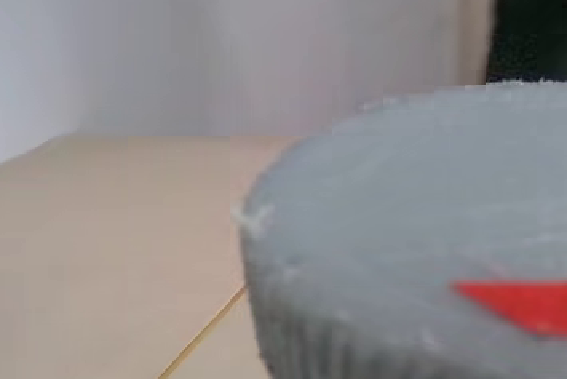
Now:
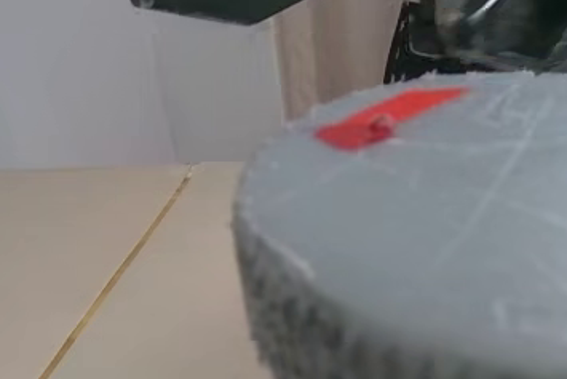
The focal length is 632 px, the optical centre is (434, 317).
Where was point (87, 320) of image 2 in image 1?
hidden
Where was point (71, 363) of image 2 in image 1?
[238, 312]
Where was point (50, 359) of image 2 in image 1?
[223, 306]
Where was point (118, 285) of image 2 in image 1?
hidden
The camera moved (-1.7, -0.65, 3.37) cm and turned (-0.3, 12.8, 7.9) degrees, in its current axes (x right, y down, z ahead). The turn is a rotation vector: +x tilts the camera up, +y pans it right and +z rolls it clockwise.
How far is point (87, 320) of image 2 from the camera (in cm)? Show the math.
Same point in image 1: hidden, so can't triangulate
Depth ≈ 38.6 cm
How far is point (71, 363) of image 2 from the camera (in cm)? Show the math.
Same point in image 1: (238, 312)
Lens distortion: too large to triangulate
Depth ≈ 34.9 cm
